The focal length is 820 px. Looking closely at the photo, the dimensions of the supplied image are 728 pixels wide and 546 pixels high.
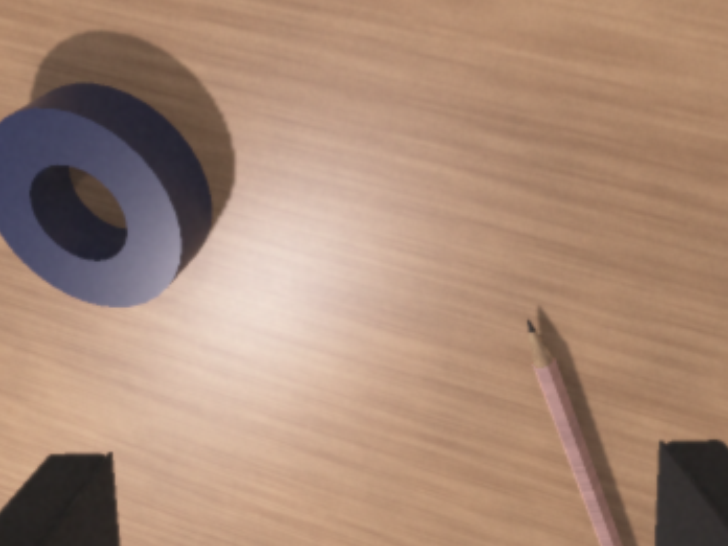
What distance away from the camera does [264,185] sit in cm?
23.6

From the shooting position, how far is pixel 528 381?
0.24 meters

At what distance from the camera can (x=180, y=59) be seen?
222mm

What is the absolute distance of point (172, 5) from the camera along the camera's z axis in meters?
0.21

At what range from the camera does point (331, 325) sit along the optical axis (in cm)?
25.8

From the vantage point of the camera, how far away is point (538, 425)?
254 mm

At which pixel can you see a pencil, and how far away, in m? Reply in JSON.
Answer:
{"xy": [584, 471], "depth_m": 0.249}

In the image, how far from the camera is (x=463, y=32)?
19.2 cm

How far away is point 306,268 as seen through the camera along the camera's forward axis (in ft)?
0.81
